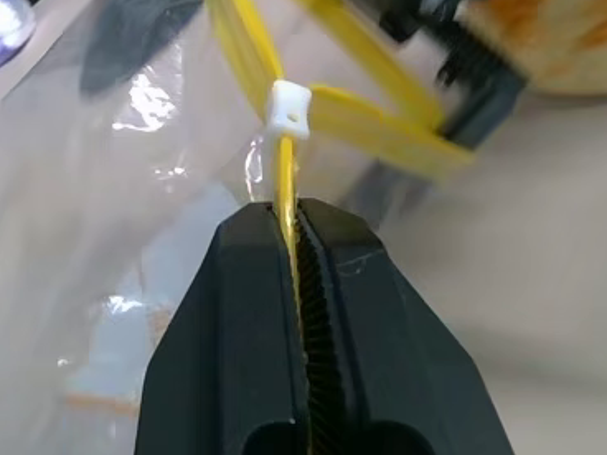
In camera coordinates, pixel 76,249 has a depth of 0.270 m.
Measured point to point, pixel 563,348 and pixel 348,286 are 0.110 m apart.
The estimated depth of pixel 592,137 from the camera is 0.212 m.
The extra depth of pixel 563,348 over pixel 348,286 is 0.093 m.
Pixel 243,332 lies at a distance from pixel 111,271 of about 0.195 m.
Pixel 498,198 appears at a camera distance of 0.206 m.
